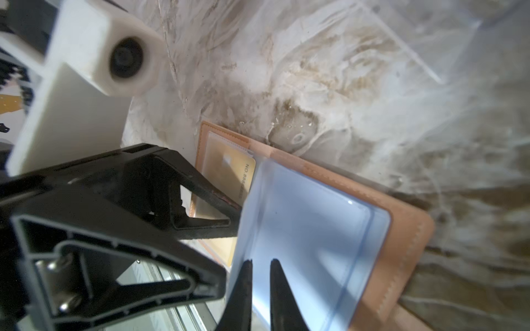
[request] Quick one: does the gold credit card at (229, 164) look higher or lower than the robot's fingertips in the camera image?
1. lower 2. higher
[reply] 2
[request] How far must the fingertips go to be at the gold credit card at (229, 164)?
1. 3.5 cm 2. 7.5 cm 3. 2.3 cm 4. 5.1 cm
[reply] 2
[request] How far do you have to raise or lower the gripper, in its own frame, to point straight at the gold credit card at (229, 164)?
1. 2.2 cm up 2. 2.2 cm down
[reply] 1
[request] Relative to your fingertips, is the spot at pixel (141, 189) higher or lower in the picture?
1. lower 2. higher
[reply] 2
